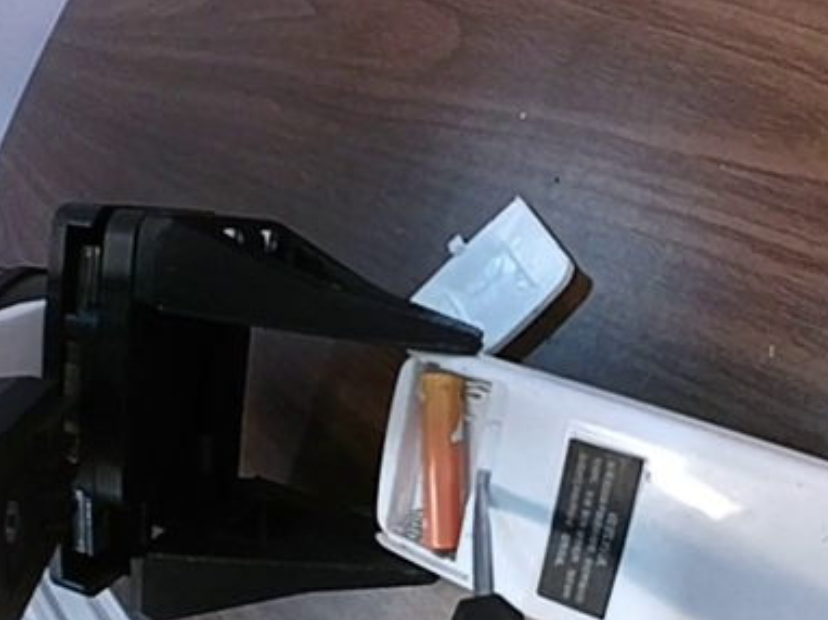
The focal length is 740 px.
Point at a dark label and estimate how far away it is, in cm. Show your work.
Pixel: (592, 512)
Endpoints: (552, 520), (624, 537)
Size in pixels = √((624 - 552)² + (537 - 520)²) = 74 px
True size ≈ 1.6 cm
Distance = focal length × true size / size in pixels = 740 × 1.6 / 74 = 16.0 cm
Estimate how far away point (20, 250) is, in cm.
40.8
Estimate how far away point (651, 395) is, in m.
0.184
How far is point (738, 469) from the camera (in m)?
0.133
